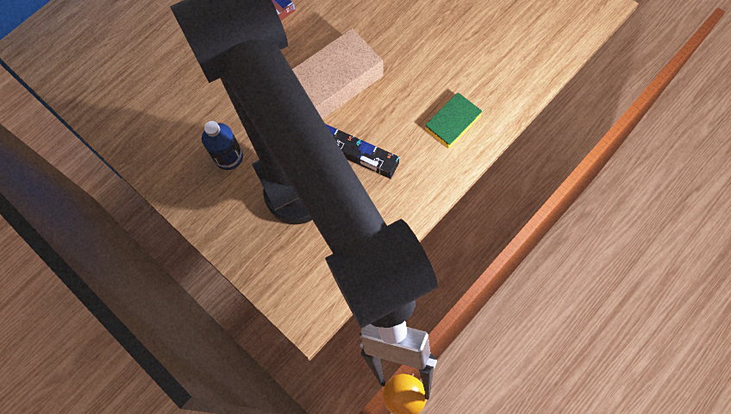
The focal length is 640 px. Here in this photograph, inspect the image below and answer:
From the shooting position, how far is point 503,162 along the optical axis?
2.35m

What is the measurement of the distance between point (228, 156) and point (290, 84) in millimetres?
618

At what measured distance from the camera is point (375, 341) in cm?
96.7

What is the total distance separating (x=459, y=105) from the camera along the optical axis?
4.802 ft

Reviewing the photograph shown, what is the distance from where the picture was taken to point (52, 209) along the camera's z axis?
1199mm

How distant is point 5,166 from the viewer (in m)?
1.17

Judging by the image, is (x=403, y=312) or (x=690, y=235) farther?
(x=690, y=235)

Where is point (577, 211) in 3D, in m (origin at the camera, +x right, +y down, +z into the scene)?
(0.760, 0.017, 2.278)

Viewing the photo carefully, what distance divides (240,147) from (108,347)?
1129mm

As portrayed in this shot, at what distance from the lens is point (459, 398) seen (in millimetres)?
2080

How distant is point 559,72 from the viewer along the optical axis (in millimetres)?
1513

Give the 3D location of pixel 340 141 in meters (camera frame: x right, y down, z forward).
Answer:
(-0.055, -0.148, 1.432)

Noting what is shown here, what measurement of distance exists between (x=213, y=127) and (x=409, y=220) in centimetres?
46.4

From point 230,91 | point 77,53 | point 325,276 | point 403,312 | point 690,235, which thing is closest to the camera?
point 403,312

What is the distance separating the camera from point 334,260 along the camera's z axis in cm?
83.1

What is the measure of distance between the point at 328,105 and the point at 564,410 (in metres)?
1.29

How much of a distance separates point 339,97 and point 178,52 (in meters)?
0.44

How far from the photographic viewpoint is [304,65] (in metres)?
1.47

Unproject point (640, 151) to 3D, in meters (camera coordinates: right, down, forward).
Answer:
(1.015, -0.205, 2.347)

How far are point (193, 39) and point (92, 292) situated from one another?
36.2 cm

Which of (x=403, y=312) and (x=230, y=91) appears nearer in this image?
(x=403, y=312)

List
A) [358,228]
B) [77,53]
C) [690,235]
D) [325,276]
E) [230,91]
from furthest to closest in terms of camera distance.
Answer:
[690,235], [77,53], [325,276], [230,91], [358,228]
